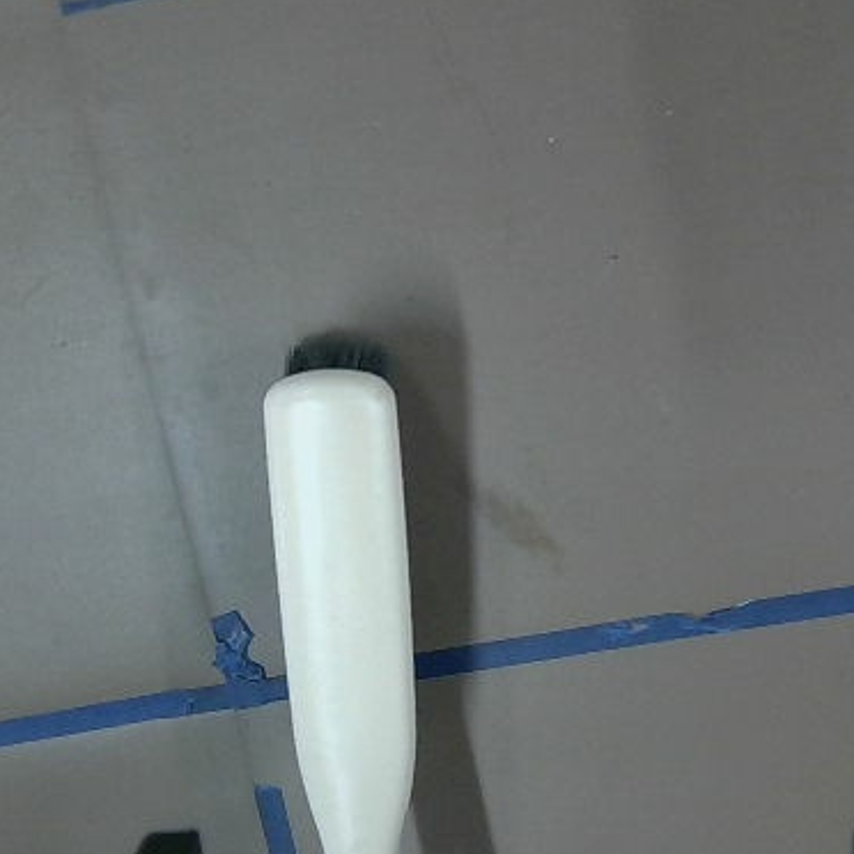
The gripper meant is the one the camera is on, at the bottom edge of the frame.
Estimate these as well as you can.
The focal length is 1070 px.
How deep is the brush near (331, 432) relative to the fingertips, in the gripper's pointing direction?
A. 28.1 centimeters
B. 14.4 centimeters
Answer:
B
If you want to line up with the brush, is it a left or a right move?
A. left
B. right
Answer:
A
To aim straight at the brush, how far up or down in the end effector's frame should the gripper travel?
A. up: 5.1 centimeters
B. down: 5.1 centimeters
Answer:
A
